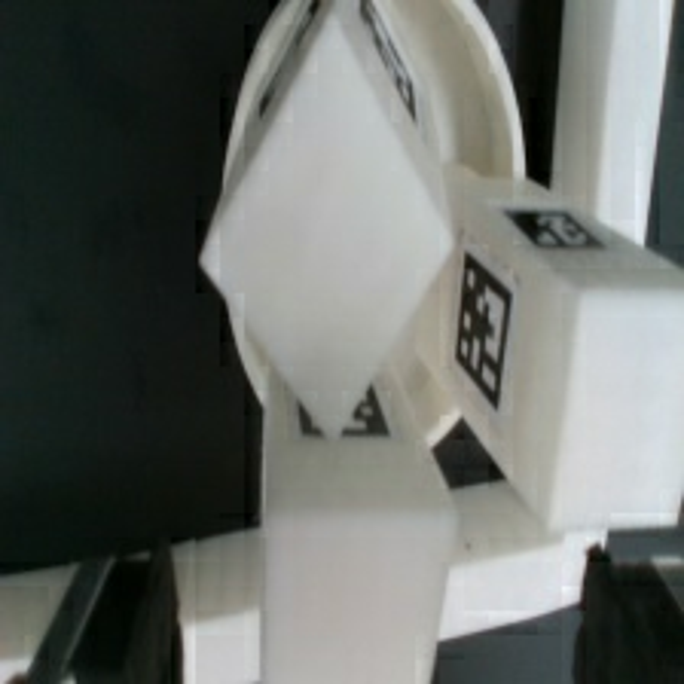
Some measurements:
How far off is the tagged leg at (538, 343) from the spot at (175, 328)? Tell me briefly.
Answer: It's about 13.4 cm.
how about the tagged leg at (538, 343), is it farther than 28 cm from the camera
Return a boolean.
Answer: False
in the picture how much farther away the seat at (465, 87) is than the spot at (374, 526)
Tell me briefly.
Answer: Looks like 8.7 cm.
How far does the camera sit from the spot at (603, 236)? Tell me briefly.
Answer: Roughly 13.7 cm from the viewpoint.
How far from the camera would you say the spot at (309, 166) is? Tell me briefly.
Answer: That's 9.3 cm.
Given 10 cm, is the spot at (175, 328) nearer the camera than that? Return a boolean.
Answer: False
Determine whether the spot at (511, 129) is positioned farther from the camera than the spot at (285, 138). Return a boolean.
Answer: True
